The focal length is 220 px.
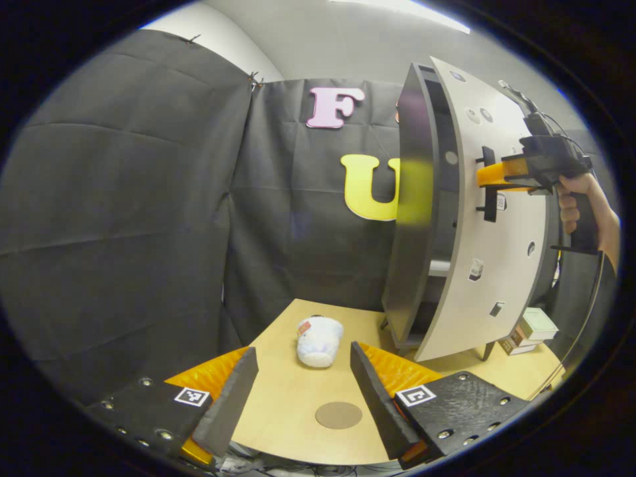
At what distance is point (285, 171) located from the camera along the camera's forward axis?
2.896 ft

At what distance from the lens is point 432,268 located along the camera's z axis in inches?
15.38

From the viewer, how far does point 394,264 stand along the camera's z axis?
64.3 cm

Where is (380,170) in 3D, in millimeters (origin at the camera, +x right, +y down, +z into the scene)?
(268, -326, 829)

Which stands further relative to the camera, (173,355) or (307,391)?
(173,355)

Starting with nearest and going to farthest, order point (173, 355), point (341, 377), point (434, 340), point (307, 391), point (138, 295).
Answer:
point (434, 340) < point (307, 391) < point (341, 377) < point (138, 295) < point (173, 355)

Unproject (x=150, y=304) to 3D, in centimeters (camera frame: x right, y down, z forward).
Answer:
(-59.1, 26.5, 53.9)

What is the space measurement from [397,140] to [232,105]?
807 mm

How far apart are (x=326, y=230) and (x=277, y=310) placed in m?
0.50

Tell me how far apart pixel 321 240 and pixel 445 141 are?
2.262 ft

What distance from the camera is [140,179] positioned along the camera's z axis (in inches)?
18.91

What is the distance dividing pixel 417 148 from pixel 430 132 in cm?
11.3

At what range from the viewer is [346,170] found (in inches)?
33.48

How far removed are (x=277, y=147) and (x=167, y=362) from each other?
119.5 centimetres

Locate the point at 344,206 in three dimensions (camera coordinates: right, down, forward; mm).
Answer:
(108, -150, 854)

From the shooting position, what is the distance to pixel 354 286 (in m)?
0.89

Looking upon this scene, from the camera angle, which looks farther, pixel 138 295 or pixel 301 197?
pixel 301 197

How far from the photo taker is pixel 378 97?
0.83 m

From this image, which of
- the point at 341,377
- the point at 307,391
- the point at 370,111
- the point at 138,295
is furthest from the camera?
the point at 370,111

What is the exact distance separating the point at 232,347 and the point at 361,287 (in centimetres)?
78.1

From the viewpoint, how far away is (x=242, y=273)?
94.2cm

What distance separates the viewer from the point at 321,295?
0.93 m
